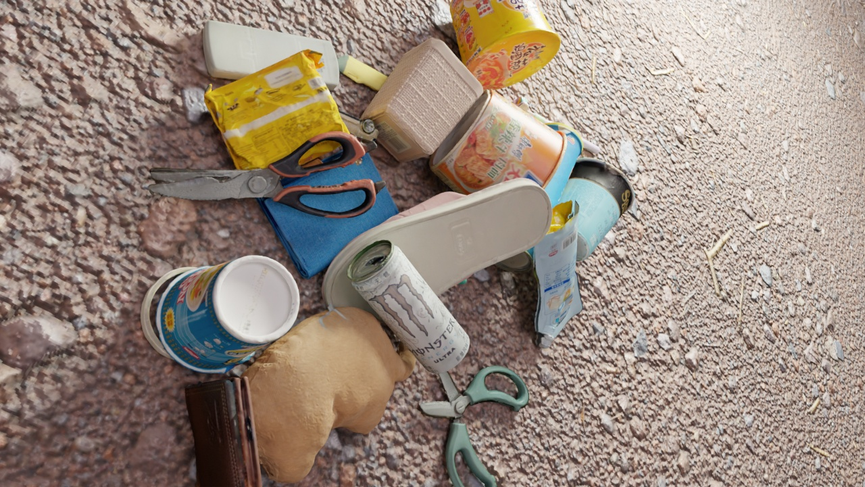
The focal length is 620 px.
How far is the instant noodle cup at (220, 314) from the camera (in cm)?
52.2
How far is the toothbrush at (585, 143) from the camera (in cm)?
96.2
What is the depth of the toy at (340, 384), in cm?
60.3
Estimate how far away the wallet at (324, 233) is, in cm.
66.2
